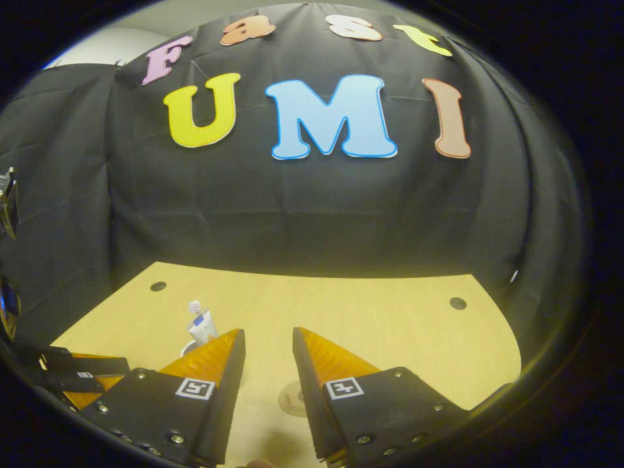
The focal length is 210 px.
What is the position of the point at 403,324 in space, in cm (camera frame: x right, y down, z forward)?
(20.5, 20.9, 37.6)

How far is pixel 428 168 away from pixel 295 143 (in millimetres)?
393

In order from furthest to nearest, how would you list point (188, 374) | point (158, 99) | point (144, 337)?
1. point (158, 99)
2. point (144, 337)
3. point (188, 374)

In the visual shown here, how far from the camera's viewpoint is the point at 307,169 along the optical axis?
1.862 ft

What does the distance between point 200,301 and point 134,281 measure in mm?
278

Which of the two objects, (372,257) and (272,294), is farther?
(372,257)

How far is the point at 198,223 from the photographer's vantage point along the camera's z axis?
64.2 cm

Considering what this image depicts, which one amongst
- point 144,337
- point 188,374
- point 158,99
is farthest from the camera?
point 158,99

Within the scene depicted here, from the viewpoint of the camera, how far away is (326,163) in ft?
1.82

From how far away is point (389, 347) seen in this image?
317 millimetres

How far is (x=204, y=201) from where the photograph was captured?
2.019ft

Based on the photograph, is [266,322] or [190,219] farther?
[190,219]

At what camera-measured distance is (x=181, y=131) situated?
0.53 m

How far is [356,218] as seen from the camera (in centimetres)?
59.2

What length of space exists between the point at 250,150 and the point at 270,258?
0.40m

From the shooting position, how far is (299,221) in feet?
2.04

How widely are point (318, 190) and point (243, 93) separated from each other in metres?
0.43

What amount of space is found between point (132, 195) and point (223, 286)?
0.58 m

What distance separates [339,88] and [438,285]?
2.233ft

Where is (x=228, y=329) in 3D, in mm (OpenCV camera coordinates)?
(-162, 223, 358)

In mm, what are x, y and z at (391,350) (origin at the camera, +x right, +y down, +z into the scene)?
(158, 235, 308)

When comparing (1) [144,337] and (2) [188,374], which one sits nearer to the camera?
(2) [188,374]

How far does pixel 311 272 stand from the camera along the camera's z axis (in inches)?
26.69
